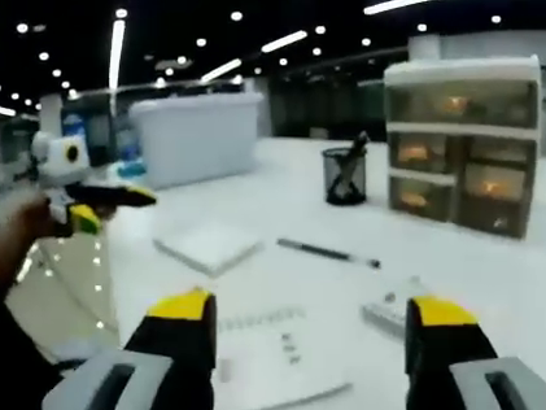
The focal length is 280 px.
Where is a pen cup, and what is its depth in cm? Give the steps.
Pixel: (344, 174)
Endpoints: (324, 175), (365, 175)
Apparent size = 365 - 324 = 41 px
Physical size ≈ 6.6 cm
Distance from the camera = focal length * physical size / apparent size = 280 * 6.6 / 41 = 45.1 cm
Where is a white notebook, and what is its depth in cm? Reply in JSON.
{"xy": [212, 245], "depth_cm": 32.8}
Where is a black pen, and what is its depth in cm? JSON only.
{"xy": [372, 264], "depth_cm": 28.4}
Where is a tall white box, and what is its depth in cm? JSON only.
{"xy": [197, 138], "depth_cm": 68.2}
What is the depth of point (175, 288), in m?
0.264
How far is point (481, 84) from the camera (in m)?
0.250
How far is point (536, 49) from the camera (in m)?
3.018
